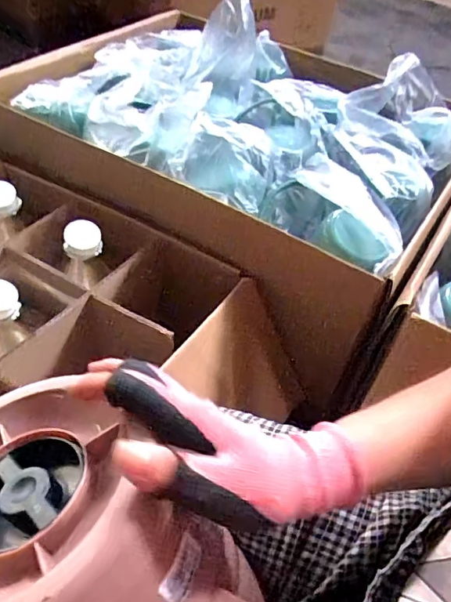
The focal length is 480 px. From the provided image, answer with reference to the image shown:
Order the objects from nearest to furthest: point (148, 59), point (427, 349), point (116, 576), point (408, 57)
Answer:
point (116, 576)
point (427, 349)
point (408, 57)
point (148, 59)

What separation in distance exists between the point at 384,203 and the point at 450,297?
17.4cm

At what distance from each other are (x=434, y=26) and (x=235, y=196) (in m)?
2.05

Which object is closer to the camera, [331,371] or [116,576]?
[116,576]

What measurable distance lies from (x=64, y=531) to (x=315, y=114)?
75.6cm

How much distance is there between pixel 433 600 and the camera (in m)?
0.22

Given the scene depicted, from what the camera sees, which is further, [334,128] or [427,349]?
[334,128]

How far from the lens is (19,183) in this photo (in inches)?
29.64

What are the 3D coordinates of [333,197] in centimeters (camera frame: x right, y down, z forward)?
(14.3, -13.3, 64.7)

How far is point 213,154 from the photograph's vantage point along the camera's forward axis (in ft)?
2.13

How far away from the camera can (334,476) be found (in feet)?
0.81

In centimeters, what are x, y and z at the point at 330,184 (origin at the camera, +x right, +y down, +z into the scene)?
(14.1, -15.2, 65.9)

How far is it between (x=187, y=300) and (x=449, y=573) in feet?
1.66

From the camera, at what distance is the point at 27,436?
271mm

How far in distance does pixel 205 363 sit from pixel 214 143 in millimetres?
290

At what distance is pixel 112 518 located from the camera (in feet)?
0.65

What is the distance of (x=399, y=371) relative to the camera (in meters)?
0.53

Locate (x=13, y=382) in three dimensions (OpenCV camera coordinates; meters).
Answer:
(-0.224, 0.088, 0.506)

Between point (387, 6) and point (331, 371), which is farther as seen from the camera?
point (387, 6)

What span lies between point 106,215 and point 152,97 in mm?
255

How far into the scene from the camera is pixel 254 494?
214 mm

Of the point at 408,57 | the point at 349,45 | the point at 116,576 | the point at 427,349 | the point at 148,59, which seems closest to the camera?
the point at 116,576

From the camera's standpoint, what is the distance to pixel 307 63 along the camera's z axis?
101.9 cm
